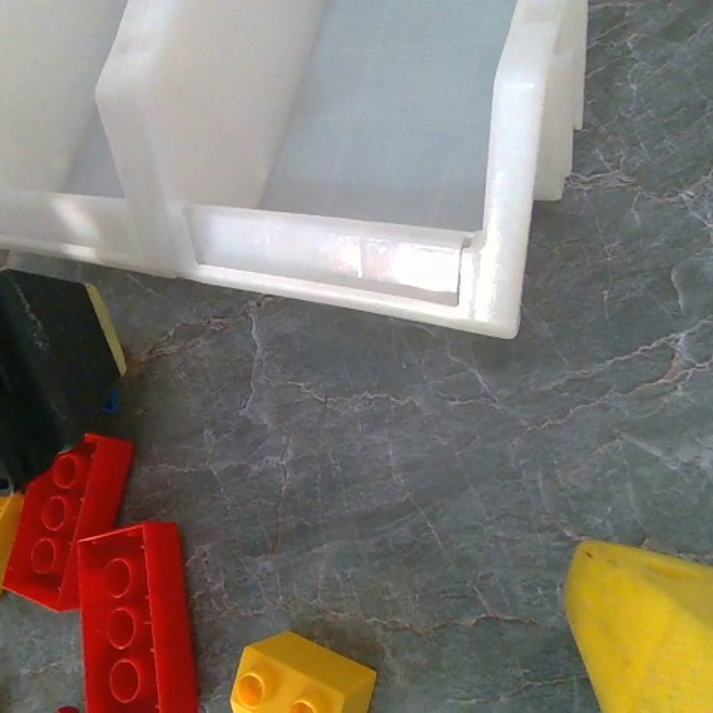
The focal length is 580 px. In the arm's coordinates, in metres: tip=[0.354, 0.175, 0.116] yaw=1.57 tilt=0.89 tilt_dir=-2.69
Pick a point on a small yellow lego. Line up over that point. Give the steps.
Small yellow lego: pixel (305, 676)
Where the gripper would land: (429, 558)
Error right in the picture ≈ -0.030 m
Error up in the picture ≈ -0.030 m
Picture right, in the arm's axes = (cos(yaw), sin(yaw)) = (cos(1.57), sin(1.57)) = (0.001, 1.000)
Picture up, in the arm's axes = (-sin(yaw), cos(yaw)) = (-1.000, 0.001)
Move = error right × picture right + error up × picture up = -0.030 × (0.001, 1.000) + (-0.030) × (-1.000, 0.001) = (0.030, -0.030) m
Target = tip + move = (0.354, 0.175) + (0.030, -0.030) = (0.384, 0.145) m
Distance to move = √(0.030² + (-0.030)²) = 0.042 m
Already lined up (within 0.02 m)? 0.042 ≥ 0.02, so no
